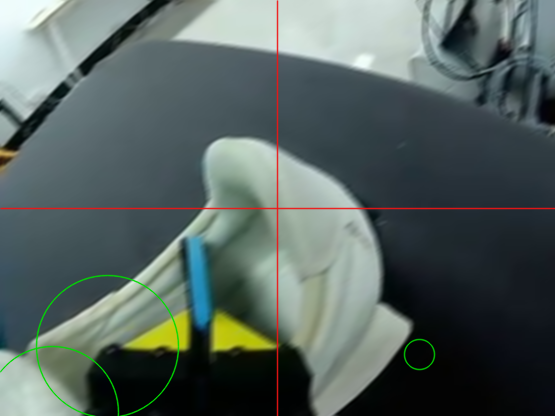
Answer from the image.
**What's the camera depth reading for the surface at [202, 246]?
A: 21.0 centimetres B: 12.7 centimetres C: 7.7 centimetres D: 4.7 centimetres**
B: 12.7 centimetres

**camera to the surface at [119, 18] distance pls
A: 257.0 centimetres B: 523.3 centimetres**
A: 257.0 centimetres

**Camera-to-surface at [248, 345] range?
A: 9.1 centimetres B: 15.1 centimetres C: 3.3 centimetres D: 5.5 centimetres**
A: 9.1 centimetres

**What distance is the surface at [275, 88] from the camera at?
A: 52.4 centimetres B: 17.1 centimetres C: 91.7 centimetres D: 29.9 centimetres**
D: 29.9 centimetres

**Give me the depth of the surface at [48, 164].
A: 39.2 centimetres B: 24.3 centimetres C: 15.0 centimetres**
A: 39.2 centimetres

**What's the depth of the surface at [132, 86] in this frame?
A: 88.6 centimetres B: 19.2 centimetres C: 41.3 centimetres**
C: 41.3 centimetres

